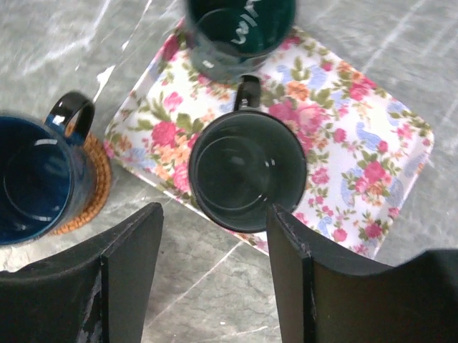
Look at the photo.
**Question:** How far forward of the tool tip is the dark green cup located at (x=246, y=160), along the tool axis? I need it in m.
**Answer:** 0.122 m.

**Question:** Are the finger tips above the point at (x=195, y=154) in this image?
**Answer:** No.

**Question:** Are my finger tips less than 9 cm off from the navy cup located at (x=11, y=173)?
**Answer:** No.

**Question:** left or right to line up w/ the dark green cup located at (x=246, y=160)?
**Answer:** Right.

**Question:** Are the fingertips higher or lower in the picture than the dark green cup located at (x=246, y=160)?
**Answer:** Lower.

